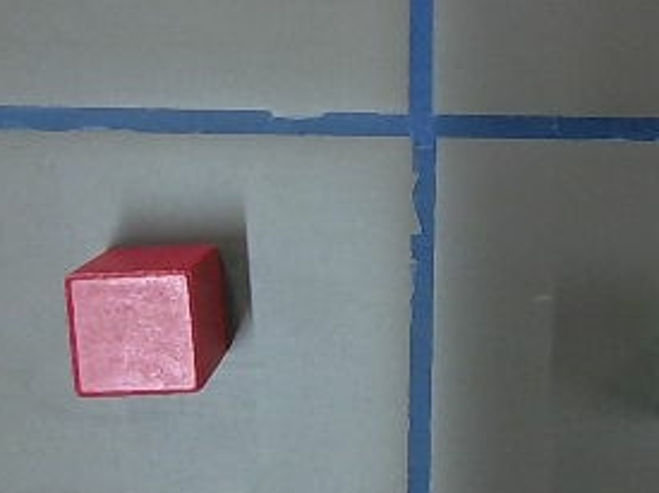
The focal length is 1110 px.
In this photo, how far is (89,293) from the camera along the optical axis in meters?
0.394

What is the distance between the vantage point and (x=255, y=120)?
412 millimetres

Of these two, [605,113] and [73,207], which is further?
[73,207]

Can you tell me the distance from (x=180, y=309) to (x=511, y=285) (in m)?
0.123

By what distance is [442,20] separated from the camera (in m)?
0.396

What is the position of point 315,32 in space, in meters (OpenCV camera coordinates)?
(-0.005, -0.078, 0.401)

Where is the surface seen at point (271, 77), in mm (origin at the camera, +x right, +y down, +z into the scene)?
(-21, -62, 407)

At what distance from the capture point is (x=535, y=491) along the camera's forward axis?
1.448 ft

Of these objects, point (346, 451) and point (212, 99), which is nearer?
point (212, 99)

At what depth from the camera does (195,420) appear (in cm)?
44.6

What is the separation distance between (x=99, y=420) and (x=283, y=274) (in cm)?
9.4

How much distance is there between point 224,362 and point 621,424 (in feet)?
0.515

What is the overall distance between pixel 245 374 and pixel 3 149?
0.405 feet

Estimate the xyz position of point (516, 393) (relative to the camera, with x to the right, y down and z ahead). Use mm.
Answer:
(73, 58, 431)

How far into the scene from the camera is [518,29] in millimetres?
394

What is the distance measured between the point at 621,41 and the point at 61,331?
239 millimetres

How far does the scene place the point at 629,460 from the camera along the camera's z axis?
1.425 feet

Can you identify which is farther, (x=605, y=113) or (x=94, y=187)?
(x=94, y=187)

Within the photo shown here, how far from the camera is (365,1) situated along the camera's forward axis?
15.60 inches

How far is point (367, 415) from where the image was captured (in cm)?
43.9

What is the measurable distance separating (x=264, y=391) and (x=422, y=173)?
0.106 meters
